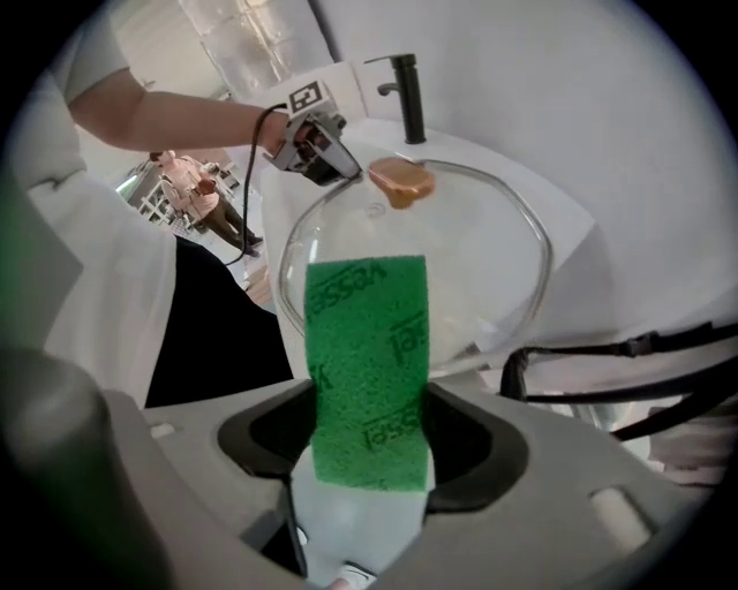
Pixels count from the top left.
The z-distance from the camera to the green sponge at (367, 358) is 9.9 cm.
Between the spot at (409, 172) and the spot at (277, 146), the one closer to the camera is the spot at (409, 172).
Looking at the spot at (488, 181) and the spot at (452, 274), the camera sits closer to the spot at (452, 274).
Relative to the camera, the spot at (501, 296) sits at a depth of 14.1 cm.
